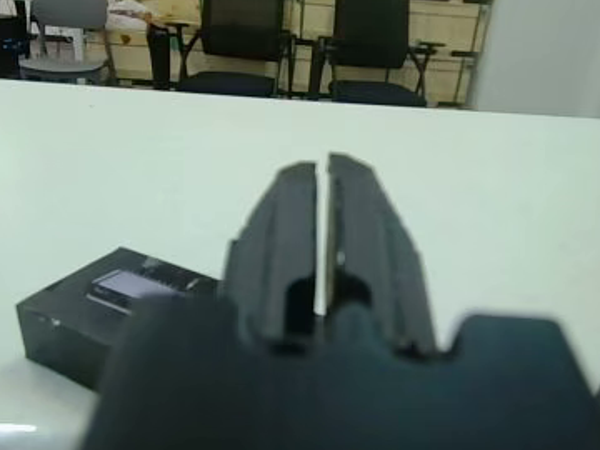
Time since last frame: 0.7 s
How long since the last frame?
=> It has been 0.7 s since the last frame.
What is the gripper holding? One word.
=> Nothing
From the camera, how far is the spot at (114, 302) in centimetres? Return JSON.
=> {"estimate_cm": 18.8}
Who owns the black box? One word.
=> Unknown
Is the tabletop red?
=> No, it's white.
